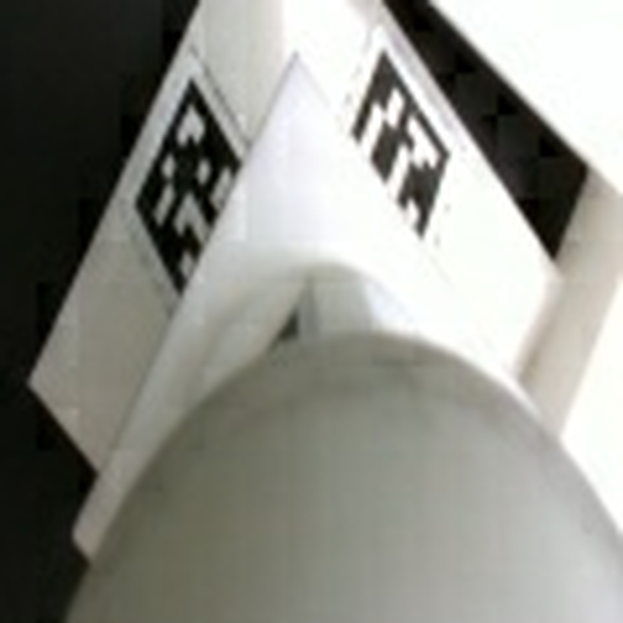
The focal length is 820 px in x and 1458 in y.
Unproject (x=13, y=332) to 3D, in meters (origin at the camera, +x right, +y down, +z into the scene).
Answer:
(-0.071, 0.003, 0.196)

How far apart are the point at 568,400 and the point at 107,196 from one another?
10.6 centimetres

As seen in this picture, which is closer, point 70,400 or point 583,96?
point 583,96

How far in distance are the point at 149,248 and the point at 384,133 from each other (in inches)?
2.11

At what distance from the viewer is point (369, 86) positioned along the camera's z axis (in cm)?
18.0

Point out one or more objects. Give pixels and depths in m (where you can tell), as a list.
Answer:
- bulb (358,588)
- tagged base block (253,159): 0.130 m

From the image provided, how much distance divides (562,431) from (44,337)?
0.119 meters

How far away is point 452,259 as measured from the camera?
186 mm

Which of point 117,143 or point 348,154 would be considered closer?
point 348,154

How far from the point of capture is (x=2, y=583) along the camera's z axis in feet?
0.675

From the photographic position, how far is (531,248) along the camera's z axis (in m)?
0.190

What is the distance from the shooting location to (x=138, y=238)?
18.1cm

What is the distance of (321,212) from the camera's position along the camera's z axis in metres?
0.131

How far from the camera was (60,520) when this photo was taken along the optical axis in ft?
0.668

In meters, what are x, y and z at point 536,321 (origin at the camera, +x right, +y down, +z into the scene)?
(0.052, 0.001, 0.192)

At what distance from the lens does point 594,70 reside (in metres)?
0.163

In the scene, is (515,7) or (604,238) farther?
(604,238)

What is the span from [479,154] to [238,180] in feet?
0.245
